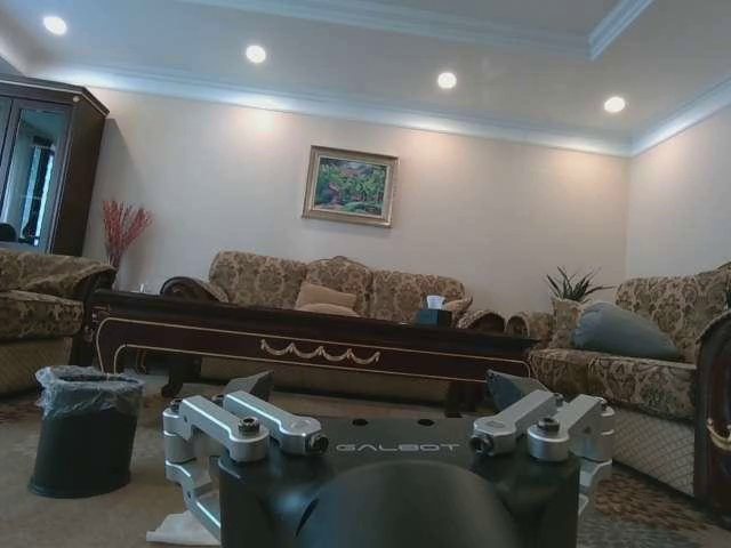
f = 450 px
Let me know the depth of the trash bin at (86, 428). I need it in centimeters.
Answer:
It's about 109.3 cm away.
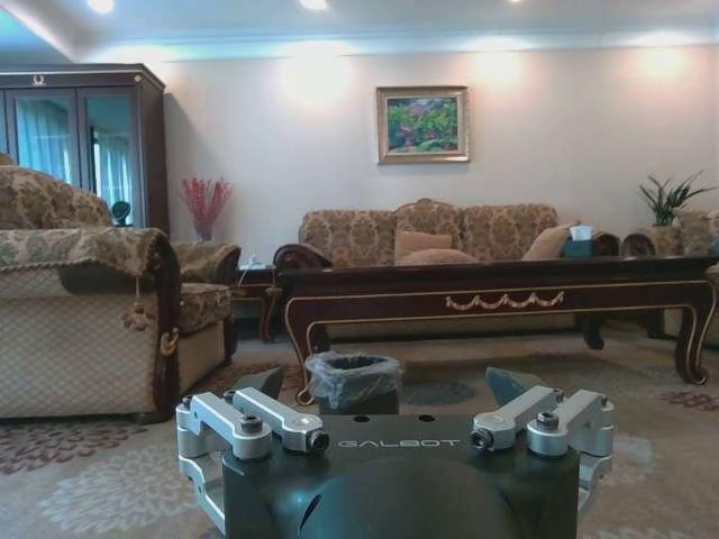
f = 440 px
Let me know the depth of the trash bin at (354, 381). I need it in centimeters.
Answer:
It's about 109.4 cm away.
